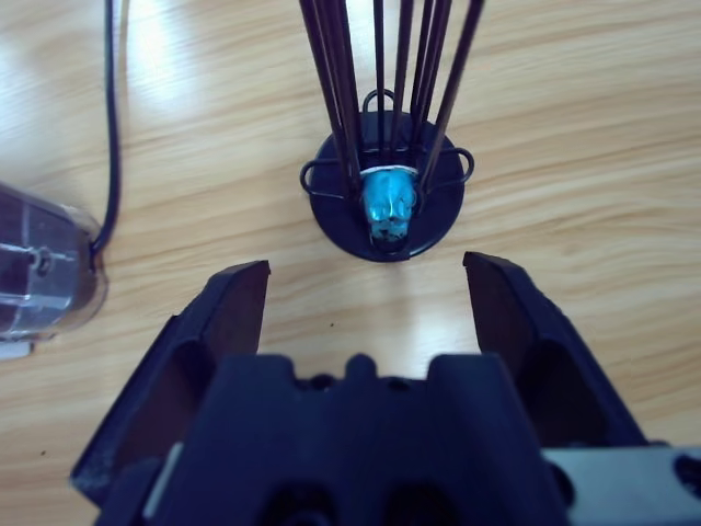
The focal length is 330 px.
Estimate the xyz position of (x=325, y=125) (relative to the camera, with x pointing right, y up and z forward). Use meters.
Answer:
(-0.025, 0.116, 0.246)

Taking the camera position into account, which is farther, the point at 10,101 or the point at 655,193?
the point at 10,101

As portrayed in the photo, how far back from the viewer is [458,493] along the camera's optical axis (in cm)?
4.1

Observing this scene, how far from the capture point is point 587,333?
21.8cm

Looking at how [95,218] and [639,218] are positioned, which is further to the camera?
[95,218]

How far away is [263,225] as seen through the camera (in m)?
0.239

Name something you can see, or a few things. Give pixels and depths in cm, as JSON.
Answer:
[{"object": "capsule rack", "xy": [436, 224], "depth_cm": 22.5}]

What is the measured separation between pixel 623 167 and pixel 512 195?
0.271 ft

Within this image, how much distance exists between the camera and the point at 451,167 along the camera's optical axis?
22.9cm

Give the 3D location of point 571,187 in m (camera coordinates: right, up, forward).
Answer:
(0.150, 0.064, 0.230)

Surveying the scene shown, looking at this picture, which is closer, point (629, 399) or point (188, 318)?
point (188, 318)

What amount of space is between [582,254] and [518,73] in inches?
5.61

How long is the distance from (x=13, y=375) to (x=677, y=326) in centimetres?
47.9

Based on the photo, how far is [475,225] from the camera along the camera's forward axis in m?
0.230

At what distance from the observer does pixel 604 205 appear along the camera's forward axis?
227 mm

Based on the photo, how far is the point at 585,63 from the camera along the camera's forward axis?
9.45 inches

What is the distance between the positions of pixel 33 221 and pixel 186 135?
116 millimetres

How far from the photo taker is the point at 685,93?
233 mm
